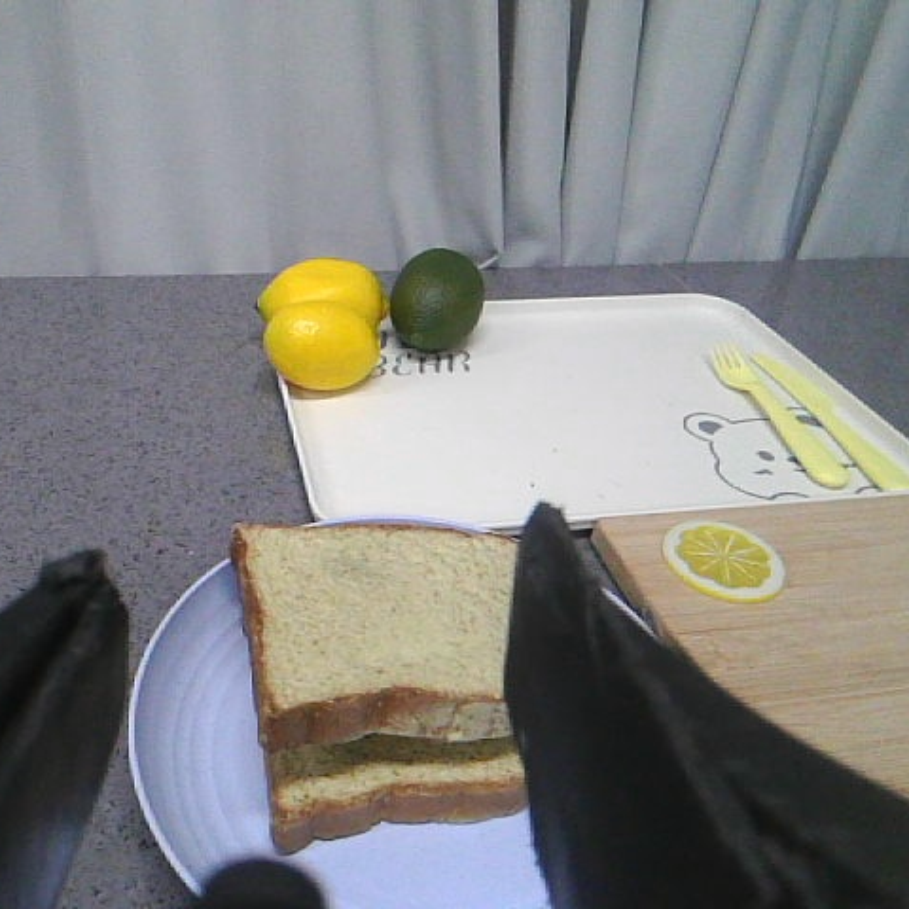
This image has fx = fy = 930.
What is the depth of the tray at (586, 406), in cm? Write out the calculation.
Physical size ≈ 37.7 cm
Edge pixels: (290, 428), (854, 396)
Size in the image = √((854 - 290)² + (428 - 396)²) = 565 px
Depth = focal length · physical size / size in the image = 930 · 37.7 / 565 = 62.1 cm
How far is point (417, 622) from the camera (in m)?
0.363
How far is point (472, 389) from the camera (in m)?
0.628
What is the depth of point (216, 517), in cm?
50.5
